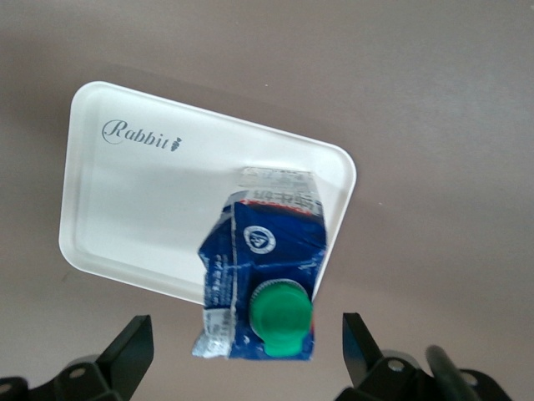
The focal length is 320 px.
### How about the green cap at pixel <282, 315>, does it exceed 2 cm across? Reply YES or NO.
YES.

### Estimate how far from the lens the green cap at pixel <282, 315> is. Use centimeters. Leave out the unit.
15.7

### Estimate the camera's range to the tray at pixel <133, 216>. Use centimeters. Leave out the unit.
36.9

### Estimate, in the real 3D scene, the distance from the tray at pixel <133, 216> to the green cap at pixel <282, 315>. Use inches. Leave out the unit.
10.6

